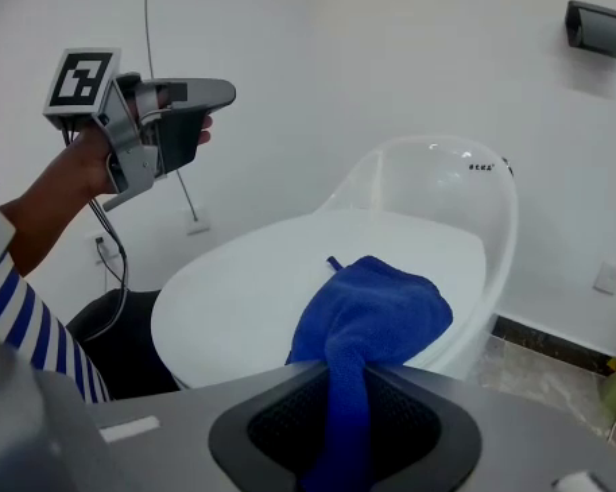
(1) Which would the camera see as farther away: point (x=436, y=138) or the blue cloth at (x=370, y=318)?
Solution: Looks like point (x=436, y=138).
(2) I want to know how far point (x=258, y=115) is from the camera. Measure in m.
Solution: The depth is 0.770 m.
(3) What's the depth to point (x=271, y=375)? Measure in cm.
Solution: Close to 8.1 cm.
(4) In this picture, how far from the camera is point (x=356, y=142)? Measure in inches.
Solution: 29.7 in from the camera.
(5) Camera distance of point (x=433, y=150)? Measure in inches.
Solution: It's 13.9 in away.
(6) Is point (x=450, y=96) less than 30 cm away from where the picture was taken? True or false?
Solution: False.
